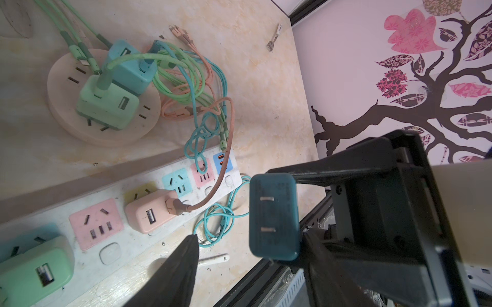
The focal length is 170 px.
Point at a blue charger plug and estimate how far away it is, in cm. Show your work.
Pixel: (274, 215)
Edges: (249, 217), (298, 217)
Apparent size = 298 - 249 = 49 px
Actual size ≈ 2.6 cm
Distance from the camera = focal length * actual size / apparent size = 170 * 2.6 / 49 = 9.0 cm
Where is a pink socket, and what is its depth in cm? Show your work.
Pixel: (95, 224)
Edges: (90, 206), (103, 239)
Apparent size = sqrt((103 - 90)^2 + (239 - 206)^2) = 35 px
Actual size ≈ 3.3 cm
Distance from the camera = focal length * actual size / apparent size = 170 * 3.3 / 35 = 16.0 cm
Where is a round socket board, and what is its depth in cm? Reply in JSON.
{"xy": [67, 79], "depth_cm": 16.9}
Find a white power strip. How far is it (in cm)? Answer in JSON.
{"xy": [85, 260], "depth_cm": 15.6}
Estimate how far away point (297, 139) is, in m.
0.58
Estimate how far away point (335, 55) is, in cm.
68.9
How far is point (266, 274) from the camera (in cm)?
36.0
